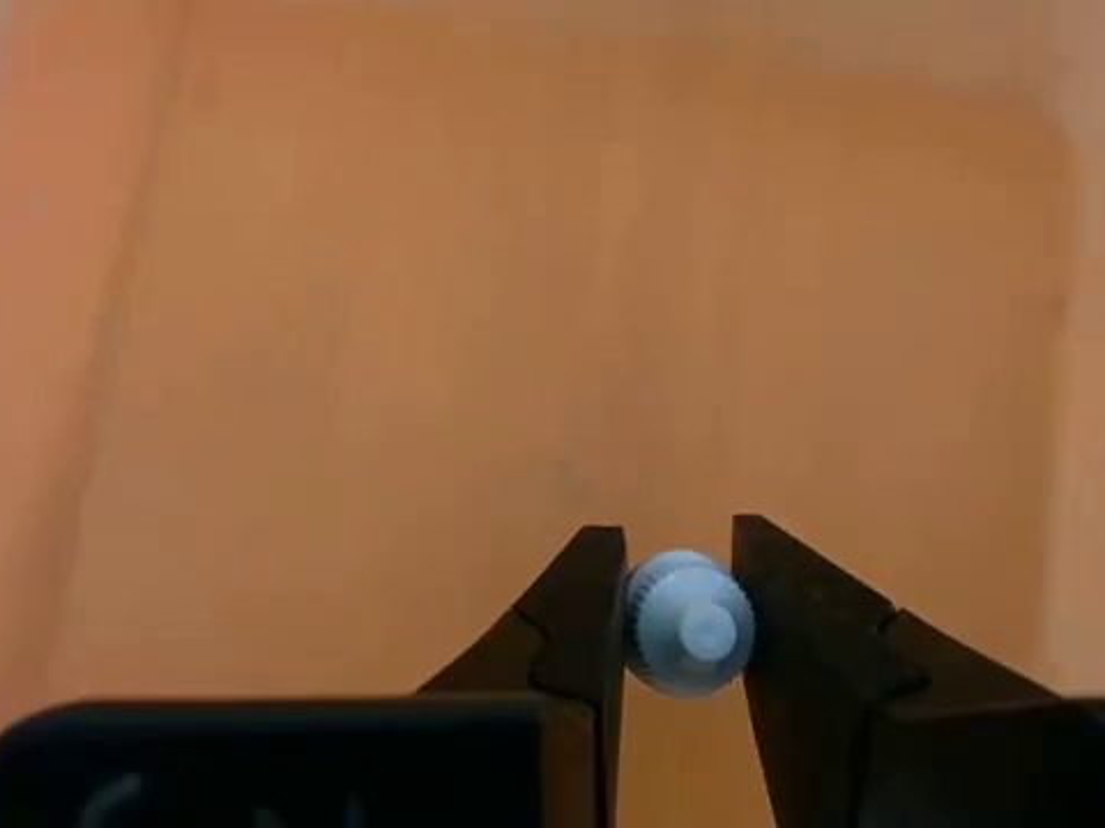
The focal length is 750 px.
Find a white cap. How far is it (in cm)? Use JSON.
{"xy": [689, 617], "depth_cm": 8.2}
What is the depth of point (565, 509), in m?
0.135
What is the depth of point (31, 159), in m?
0.148
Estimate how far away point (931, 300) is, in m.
0.140
